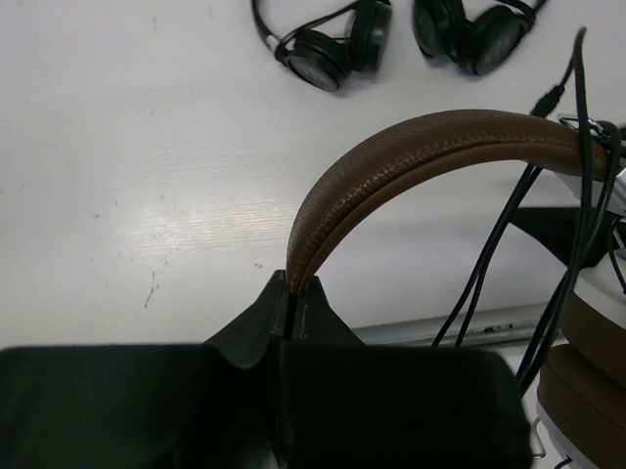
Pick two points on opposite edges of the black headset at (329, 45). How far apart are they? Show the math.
Actual span ≈ 12.6 cm
Endpoints: (266, 45), (384, 45)
Span in the image = 384 − 266 = 118 px
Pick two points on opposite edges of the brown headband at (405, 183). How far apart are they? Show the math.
Actual span ≈ 8.2 cm
Endpoints: (292, 231), (552, 122)
Span in the image = √((552 − 292)² + (231 − 122)²) = 282 px
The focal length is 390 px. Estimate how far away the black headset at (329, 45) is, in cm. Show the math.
Depth = focal length × actual span / span in the image = 390 × 12.6 / 118 = 41.6 cm
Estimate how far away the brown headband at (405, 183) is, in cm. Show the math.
Depth = focal length × actual span / span in the image = 390 × 8.2 / 282 = 11.3 cm
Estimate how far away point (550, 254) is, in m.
0.441
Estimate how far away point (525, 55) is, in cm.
44.6
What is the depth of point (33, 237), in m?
0.427
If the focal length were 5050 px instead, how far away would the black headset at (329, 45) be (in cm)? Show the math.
Depth = focal length × actual span / span in the image = 5050 × 12.6 / 118 = 539.2 cm
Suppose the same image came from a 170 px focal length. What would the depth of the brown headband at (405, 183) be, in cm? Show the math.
Depth = focal length × actual span / span in the image = 170 × 8.2 / 282 = 4.9 cm
